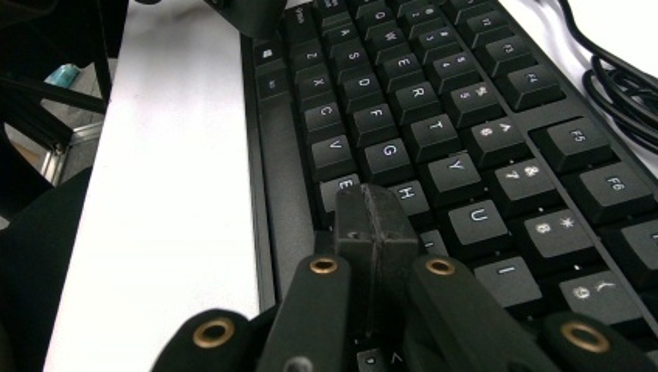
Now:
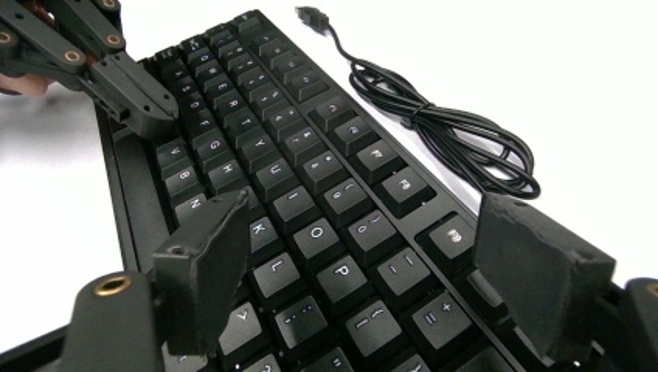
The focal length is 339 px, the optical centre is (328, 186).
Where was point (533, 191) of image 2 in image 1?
out of view
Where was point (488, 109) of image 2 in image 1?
out of view
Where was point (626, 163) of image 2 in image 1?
out of view
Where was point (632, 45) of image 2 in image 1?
out of view
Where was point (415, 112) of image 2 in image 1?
out of view
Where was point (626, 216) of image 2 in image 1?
out of view
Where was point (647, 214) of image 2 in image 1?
out of view
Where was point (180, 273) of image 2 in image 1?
on the gripper
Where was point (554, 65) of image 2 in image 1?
out of view
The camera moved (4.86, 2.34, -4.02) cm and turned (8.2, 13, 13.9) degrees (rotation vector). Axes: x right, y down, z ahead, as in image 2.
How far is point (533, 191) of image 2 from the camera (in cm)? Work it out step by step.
Match in image 1: out of view, so can't triangulate
Depth: about 13.7 cm
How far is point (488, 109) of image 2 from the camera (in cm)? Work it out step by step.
Match in image 1: out of view, so can't triangulate
Depth: about 18.3 cm
